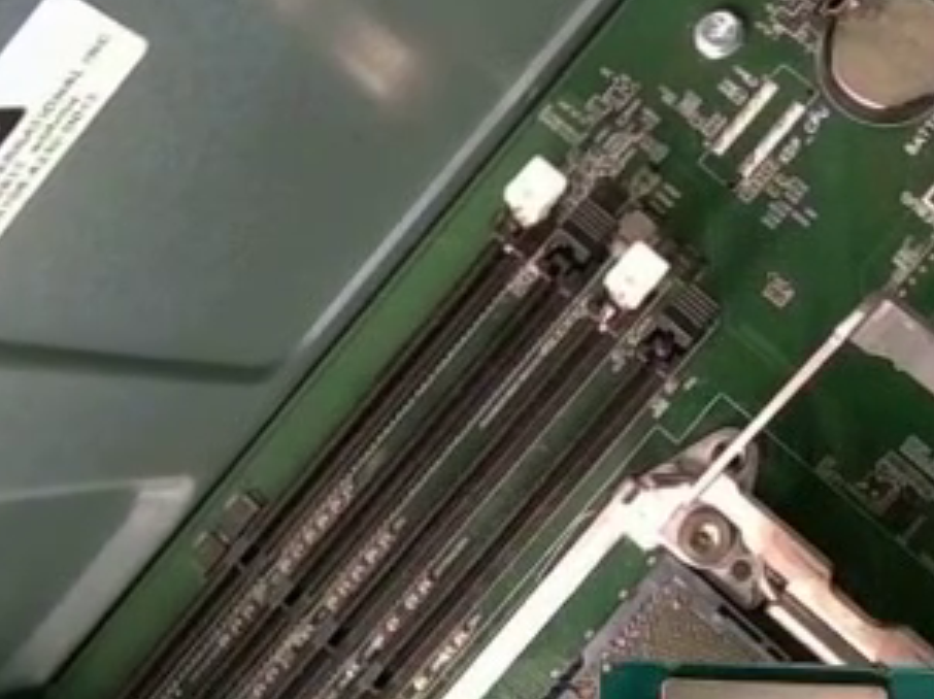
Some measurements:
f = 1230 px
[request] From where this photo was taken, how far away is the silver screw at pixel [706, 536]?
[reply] 0.191 m
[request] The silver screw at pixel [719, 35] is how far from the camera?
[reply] 0.201 m
